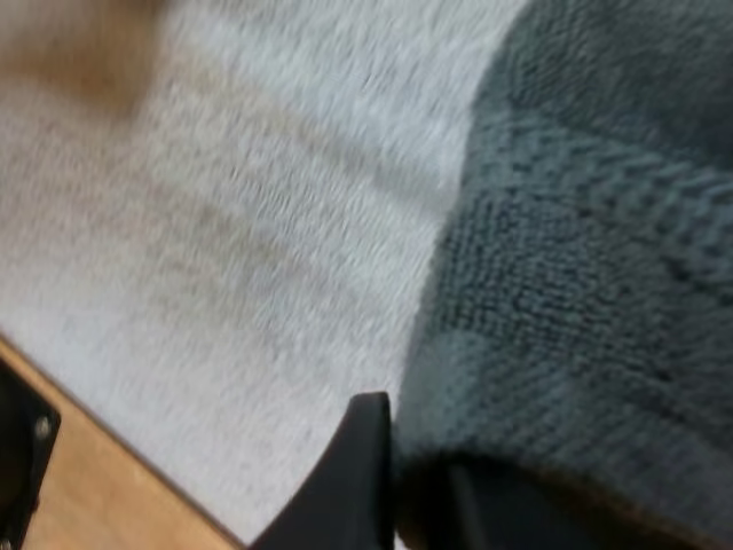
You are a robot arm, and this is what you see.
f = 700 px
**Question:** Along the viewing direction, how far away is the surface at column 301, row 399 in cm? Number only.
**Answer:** 26.3

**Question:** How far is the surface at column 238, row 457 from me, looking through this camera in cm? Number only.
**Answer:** 27.8

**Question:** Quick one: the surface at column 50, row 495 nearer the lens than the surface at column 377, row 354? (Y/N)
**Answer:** N

